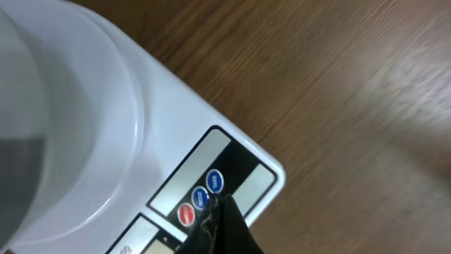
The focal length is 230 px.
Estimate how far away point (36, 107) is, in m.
0.12
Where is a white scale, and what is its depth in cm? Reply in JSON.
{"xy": [184, 120], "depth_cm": 14.1}
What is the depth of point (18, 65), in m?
0.12
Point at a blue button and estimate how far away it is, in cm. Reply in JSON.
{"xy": [199, 197], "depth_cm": 14.6}
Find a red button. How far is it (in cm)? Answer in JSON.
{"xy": [187, 213], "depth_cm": 14.7}
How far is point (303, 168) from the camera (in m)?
0.16
